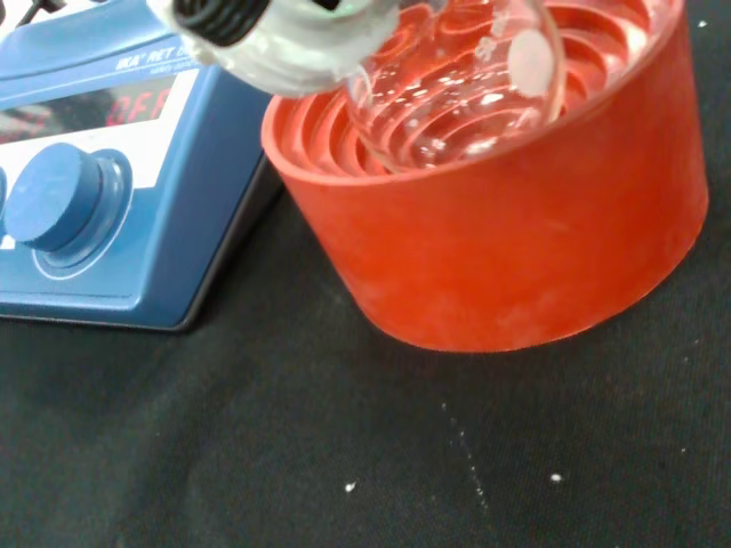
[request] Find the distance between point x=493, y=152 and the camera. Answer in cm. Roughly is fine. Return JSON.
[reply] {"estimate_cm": 12}
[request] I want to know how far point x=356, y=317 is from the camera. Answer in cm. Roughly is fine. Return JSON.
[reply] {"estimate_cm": 18}
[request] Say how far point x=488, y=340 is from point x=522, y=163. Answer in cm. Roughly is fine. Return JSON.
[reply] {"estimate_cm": 5}
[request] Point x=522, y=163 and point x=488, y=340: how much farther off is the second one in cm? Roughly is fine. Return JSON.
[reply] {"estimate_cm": 3}
